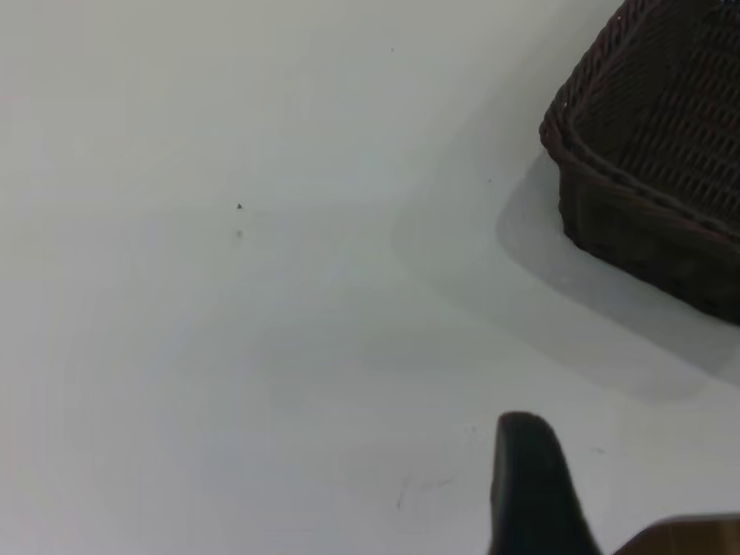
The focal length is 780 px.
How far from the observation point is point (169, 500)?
0.420 meters

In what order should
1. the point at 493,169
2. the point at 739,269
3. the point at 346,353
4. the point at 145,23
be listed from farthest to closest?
1. the point at 145,23
2. the point at 493,169
3. the point at 346,353
4. the point at 739,269

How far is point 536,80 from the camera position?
1.825 ft

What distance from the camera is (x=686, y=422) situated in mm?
434

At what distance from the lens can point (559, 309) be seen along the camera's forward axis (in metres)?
0.469

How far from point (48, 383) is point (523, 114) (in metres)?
0.349

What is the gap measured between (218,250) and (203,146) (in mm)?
83

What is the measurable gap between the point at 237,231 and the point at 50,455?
0.170 meters

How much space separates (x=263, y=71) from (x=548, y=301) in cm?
26.1

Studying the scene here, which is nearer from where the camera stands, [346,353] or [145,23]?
[346,353]

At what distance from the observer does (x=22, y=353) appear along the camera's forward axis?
46.4 cm

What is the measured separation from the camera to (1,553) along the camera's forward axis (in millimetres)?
410

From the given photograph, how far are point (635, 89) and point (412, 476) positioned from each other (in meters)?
0.265

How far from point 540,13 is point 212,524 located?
425mm

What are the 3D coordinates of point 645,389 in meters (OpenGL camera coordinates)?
(0.155, -0.063, -0.444)

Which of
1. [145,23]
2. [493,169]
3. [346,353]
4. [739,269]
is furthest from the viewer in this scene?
[145,23]

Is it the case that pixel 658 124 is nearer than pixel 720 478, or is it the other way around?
pixel 720 478

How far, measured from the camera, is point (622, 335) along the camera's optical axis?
46.0 centimetres

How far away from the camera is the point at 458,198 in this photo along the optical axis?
0.509 m

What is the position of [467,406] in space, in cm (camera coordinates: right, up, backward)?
(5.5, -7.3, -44.1)

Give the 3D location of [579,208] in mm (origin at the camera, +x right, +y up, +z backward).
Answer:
(116, 39, -440)

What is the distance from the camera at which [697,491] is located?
0.416 m

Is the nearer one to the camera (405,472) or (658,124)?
(405,472)
